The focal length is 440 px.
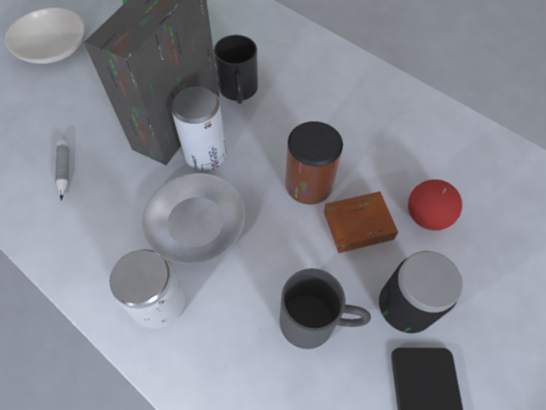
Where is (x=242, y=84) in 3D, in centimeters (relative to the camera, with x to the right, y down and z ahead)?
(-5.0, -19.8, 72.7)

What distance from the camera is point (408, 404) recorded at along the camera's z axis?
521 millimetres

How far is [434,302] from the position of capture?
1.574 feet

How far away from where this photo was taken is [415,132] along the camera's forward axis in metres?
0.73

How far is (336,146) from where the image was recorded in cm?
57.7

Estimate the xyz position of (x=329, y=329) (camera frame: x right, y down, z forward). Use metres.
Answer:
(0.063, 0.137, 0.486)

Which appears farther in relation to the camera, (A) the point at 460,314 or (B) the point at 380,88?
(B) the point at 380,88

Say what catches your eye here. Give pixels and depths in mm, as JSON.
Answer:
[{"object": "bowl", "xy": [45, 35], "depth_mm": 826}, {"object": "can", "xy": [312, 161], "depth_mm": 565}, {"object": "mug", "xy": [315, 308], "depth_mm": 580}, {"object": "box", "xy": [153, 67], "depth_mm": 552}]

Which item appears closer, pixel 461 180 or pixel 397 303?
pixel 397 303

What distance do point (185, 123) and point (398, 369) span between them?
41.4cm

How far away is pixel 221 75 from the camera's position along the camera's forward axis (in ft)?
2.36

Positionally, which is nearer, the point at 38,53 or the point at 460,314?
the point at 460,314

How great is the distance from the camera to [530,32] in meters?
2.05

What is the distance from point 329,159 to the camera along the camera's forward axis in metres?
0.57

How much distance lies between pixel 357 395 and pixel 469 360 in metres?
0.15

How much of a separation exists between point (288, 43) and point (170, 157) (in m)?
0.33

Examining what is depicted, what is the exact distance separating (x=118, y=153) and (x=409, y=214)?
1.507ft

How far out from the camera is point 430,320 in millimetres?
508
